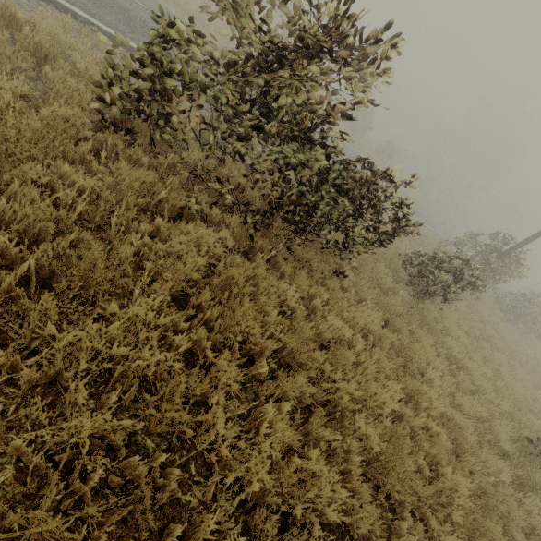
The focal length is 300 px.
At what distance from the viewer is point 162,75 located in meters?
3.66

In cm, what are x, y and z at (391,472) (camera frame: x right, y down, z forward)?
(142, 236, 350)

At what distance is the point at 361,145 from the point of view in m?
30.1

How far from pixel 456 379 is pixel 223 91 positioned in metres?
7.96

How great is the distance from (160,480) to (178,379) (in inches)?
28.9

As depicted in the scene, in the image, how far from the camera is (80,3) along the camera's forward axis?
20.8ft

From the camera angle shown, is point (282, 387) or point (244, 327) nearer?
point (244, 327)

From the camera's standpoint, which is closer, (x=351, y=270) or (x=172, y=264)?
(x=172, y=264)

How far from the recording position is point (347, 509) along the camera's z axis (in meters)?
3.10

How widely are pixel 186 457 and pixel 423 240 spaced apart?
54.7 ft

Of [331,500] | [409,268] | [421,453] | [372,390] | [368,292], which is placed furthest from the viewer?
[409,268]

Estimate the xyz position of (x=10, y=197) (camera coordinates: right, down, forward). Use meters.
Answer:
(-2.48, -0.70, 2.76)

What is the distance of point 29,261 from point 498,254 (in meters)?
17.3

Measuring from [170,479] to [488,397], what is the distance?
28.6ft

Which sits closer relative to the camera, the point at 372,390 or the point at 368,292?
the point at 372,390

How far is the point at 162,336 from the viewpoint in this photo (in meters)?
3.20

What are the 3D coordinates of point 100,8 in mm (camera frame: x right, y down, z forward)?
(-4005, -6147, 6828)

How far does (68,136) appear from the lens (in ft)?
12.1

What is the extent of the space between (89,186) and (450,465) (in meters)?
6.07

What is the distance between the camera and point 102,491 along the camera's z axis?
2117mm

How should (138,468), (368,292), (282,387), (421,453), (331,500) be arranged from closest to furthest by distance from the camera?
(138,468)
(331,500)
(282,387)
(421,453)
(368,292)

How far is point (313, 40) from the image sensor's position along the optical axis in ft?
9.88
